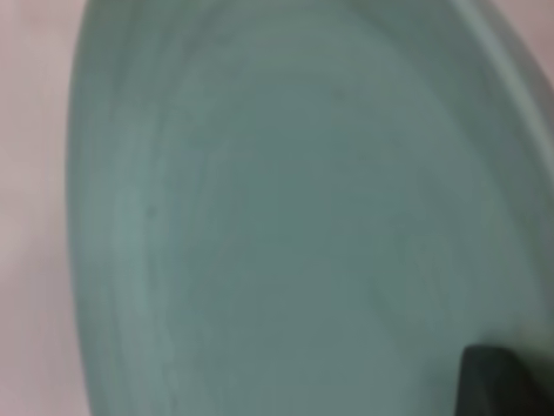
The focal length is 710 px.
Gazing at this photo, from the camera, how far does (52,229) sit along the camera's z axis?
1.167ft

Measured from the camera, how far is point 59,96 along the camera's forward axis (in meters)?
0.38

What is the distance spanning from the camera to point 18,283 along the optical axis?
350 mm

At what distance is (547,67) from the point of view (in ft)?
1.09

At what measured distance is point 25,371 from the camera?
0.34 metres

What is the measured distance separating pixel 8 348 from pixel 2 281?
0.03m

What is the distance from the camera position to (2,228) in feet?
1.18

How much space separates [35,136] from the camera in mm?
373

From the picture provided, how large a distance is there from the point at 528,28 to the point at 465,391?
0.844ft

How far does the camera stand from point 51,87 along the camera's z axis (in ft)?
1.25

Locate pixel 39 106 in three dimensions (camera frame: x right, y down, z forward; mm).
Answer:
(-126, -54, 378)

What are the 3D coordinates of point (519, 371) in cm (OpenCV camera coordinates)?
(3.8, 2.6, 11.4)
